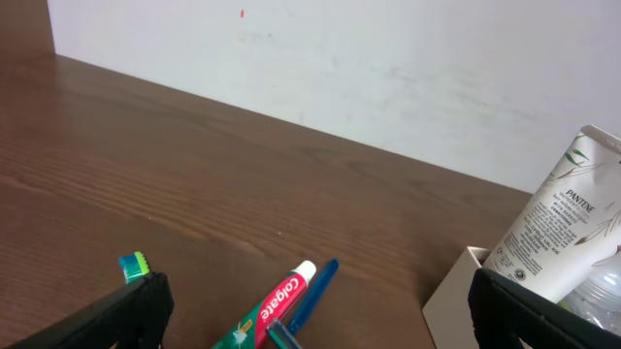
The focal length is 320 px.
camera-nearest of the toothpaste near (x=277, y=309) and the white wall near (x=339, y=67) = The toothpaste
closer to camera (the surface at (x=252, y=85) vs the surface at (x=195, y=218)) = The surface at (x=195, y=218)
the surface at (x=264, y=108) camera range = 616 mm
